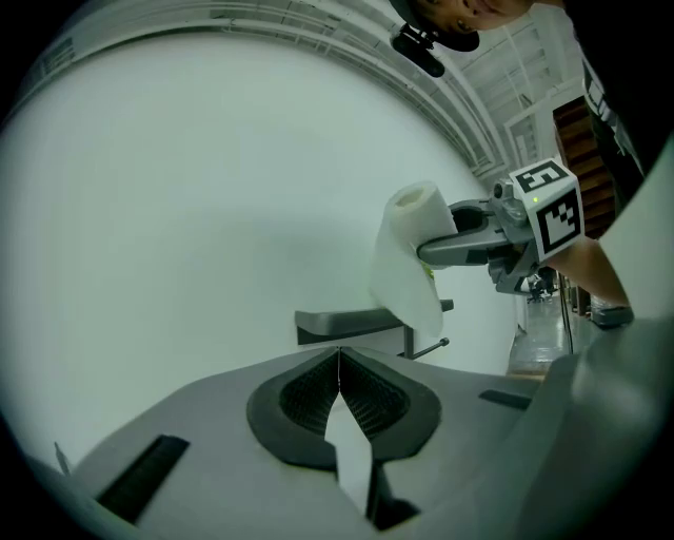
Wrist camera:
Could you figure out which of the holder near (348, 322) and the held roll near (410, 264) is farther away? I'd go with the held roll.
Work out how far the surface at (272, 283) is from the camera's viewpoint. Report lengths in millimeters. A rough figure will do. Approximately 214 mm.
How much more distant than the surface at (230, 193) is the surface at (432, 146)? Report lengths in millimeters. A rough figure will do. The surface at (432, 146) is farther by 569 mm.
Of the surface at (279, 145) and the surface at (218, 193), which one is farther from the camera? The surface at (279, 145), it's more distant.
